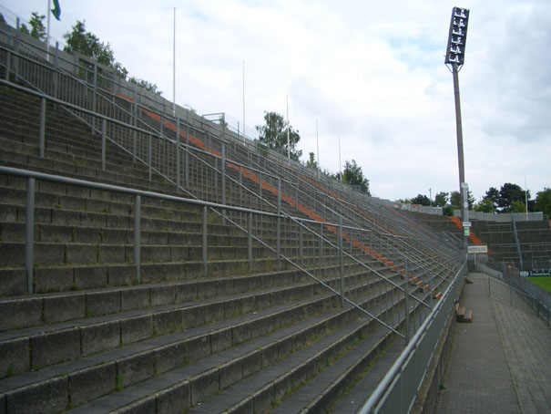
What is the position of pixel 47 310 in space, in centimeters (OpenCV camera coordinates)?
(-162, 73, 334)

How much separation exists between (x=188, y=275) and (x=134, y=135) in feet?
13.9

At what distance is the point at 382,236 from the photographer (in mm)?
13773

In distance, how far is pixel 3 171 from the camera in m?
3.38

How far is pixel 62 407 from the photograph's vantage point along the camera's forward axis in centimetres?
266

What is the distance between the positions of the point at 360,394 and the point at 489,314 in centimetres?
1480

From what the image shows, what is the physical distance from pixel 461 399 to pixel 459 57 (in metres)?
31.7

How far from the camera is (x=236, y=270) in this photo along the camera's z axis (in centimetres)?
640

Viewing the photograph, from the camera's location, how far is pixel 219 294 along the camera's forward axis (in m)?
5.36

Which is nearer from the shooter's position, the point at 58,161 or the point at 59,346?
the point at 59,346

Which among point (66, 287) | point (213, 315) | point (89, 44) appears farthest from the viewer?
point (89, 44)

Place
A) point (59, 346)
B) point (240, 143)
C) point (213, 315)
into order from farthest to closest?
point (240, 143) → point (213, 315) → point (59, 346)

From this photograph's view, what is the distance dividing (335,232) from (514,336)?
29.0 ft

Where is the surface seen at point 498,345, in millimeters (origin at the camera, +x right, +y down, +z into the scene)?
(5959, 3685, 12531)

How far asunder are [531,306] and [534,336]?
5.60 m

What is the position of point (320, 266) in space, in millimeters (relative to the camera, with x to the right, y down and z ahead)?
(731, 977, 7688)

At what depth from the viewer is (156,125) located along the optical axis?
45.8 ft

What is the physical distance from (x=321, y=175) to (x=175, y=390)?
85.0 feet

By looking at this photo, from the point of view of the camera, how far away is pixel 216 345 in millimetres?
4191

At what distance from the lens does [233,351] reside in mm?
4273

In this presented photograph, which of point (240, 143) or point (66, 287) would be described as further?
point (240, 143)

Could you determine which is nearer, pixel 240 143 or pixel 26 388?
pixel 26 388

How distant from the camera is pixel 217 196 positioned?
30.5 ft
